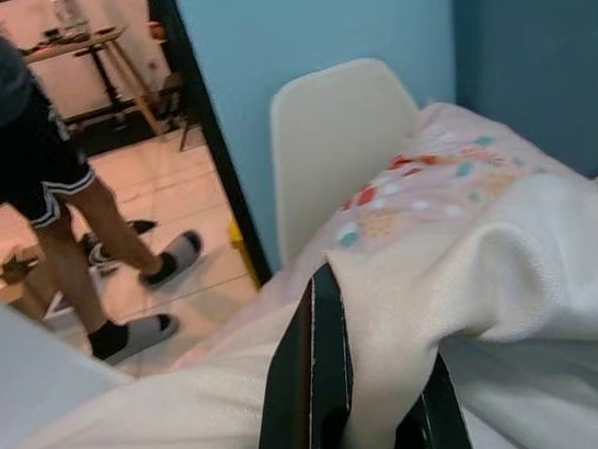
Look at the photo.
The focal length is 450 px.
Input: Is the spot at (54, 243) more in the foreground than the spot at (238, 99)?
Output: no
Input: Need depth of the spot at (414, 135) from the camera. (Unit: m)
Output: 0.729
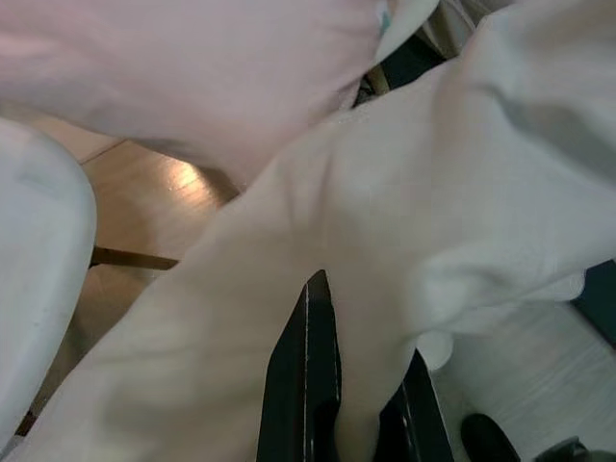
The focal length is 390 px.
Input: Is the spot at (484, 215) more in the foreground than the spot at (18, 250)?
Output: yes
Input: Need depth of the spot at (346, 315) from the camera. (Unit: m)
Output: 0.077
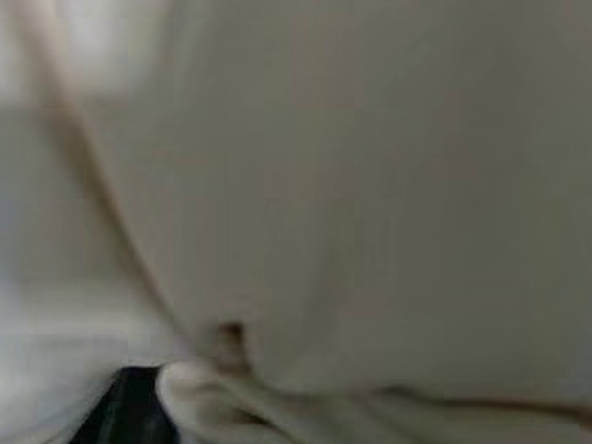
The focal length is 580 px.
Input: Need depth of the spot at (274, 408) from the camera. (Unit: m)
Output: 0.069
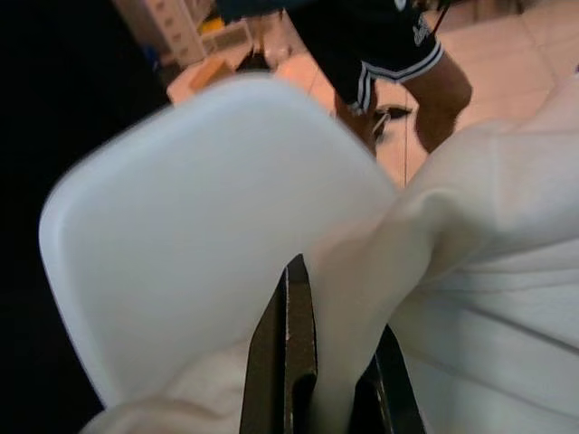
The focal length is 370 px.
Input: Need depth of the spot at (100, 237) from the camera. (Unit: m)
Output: 0.331
